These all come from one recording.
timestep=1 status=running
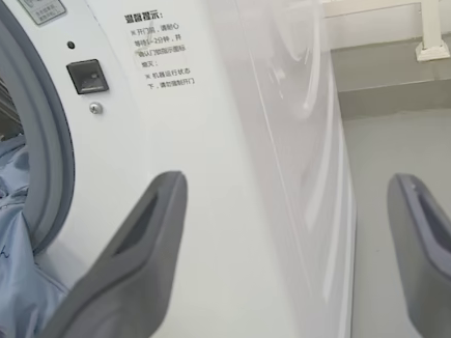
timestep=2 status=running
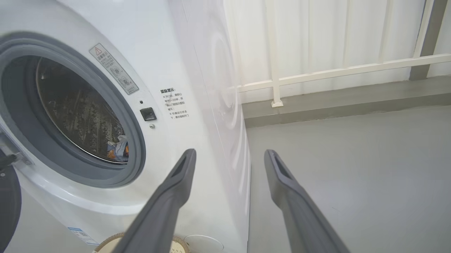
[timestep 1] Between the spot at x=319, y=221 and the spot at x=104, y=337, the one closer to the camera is the spot at x=104, y=337.
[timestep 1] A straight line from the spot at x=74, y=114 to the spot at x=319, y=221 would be 26.4cm long.
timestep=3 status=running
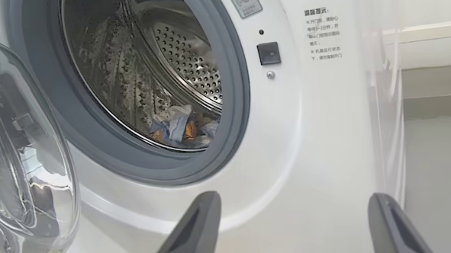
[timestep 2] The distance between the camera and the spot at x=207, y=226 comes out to 38.4cm.
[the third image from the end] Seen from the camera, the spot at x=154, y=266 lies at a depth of 8.5cm.
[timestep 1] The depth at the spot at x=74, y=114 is 34.2cm.
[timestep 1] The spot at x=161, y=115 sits 30.3cm from the camera.
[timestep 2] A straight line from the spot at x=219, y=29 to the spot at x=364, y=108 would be 91.1cm long.
